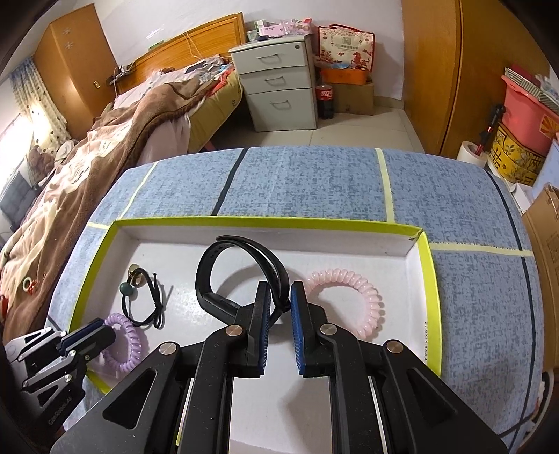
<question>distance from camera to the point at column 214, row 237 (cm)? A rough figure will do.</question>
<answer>16 cm</answer>
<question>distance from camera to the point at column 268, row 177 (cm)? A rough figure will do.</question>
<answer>21 cm</answer>
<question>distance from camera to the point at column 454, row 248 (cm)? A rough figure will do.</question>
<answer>13 cm</answer>
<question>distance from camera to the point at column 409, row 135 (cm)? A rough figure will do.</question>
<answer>101 cm</answer>
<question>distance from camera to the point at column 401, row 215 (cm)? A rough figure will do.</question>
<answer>15 cm</answer>
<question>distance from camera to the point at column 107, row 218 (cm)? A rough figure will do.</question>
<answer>24 cm</answer>
